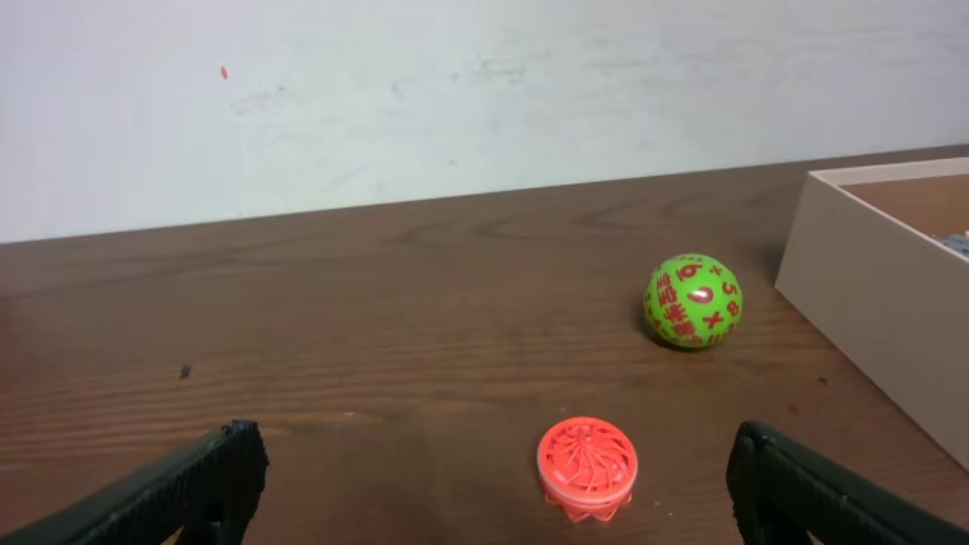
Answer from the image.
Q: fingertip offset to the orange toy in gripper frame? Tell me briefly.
Roughly 5.3cm to the right, 12.7cm down and 12.0cm forward.
